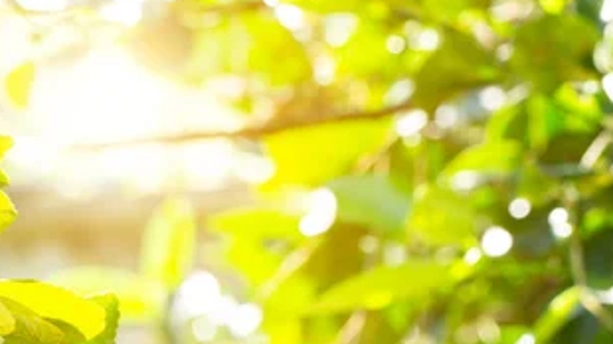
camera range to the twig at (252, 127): 102 cm
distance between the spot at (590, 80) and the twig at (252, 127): 20 cm
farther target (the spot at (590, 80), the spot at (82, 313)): the spot at (590, 80)
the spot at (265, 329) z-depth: 106 cm
